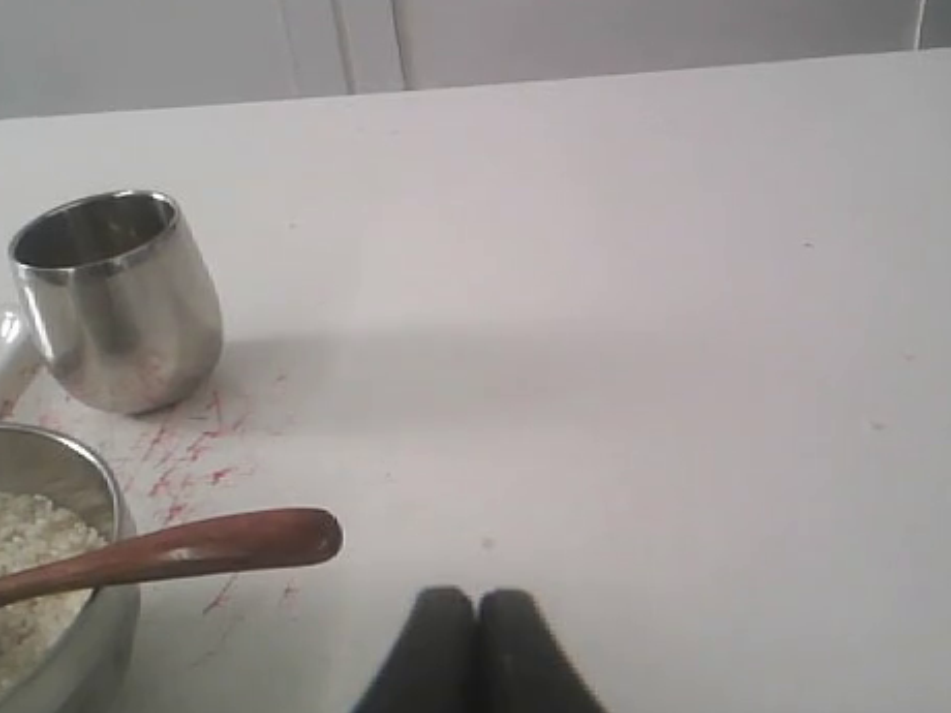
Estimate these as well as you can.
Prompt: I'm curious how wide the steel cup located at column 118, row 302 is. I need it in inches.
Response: The steel cup located at column 118, row 302: about 3.0 inches.

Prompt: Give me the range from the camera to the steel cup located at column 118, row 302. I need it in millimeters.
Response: 406 millimeters, roughly.

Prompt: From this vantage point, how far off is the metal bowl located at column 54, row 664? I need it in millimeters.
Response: About 252 millimeters from the camera.

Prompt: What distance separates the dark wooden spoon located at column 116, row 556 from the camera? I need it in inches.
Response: Approximately 10.5 inches.

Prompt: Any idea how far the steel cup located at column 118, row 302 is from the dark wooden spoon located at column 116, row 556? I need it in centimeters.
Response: Somewhere around 16.7 centimeters.

